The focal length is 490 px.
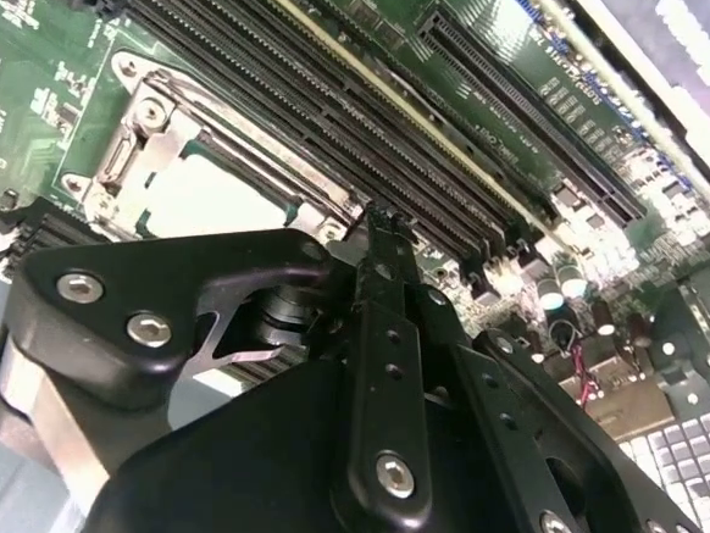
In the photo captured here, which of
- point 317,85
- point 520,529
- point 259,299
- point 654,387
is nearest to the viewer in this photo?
point 520,529

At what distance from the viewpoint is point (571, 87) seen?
134 mm

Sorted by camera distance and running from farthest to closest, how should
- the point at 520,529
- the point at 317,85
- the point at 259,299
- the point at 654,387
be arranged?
the point at 654,387 > the point at 317,85 > the point at 259,299 > the point at 520,529

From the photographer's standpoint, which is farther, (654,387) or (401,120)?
(654,387)

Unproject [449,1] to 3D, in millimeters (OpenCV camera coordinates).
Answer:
(24, -68, 123)

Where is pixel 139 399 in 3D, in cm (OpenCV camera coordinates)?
(-3.1, 1.9, 6.8)

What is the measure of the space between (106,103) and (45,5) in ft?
0.10

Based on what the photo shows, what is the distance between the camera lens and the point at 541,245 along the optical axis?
0.516 ft

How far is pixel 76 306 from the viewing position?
67 millimetres

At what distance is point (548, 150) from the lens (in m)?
0.14

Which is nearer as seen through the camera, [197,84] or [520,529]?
[520,529]

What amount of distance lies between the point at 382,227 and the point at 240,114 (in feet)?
0.18

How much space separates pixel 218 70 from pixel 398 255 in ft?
0.24

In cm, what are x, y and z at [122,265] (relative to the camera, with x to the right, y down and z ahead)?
(-3.8, 0.0, 7.8)

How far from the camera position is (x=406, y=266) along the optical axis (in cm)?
13.1

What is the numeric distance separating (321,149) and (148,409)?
0.10 meters

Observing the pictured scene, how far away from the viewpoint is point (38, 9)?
13.4cm

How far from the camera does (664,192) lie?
152mm

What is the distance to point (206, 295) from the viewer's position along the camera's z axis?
0.279 feet

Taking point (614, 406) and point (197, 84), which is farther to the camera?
point (614, 406)

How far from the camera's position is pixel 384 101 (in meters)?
0.14

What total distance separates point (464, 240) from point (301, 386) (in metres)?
0.11

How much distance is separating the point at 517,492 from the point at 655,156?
0.398 feet
